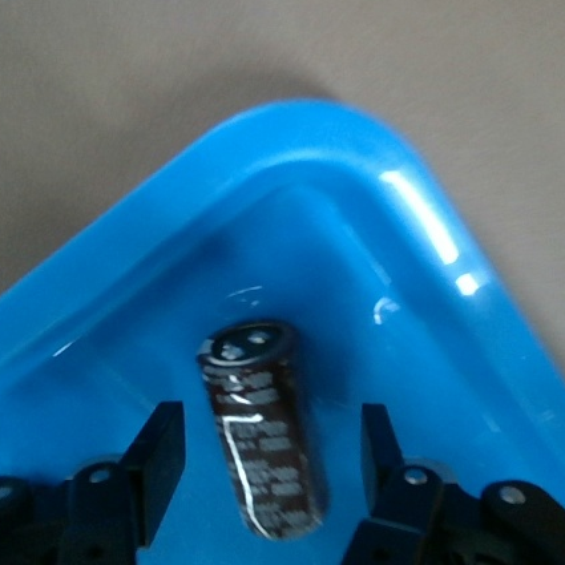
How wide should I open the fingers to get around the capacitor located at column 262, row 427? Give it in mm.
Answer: 21 millimeters
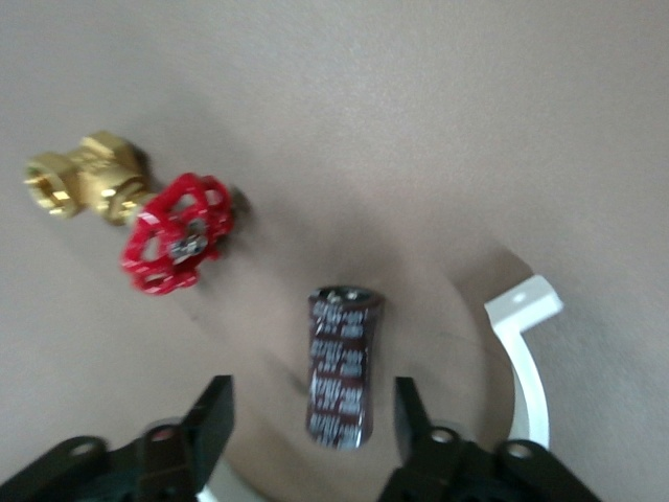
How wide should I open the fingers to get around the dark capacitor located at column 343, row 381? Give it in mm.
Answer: 24 millimeters
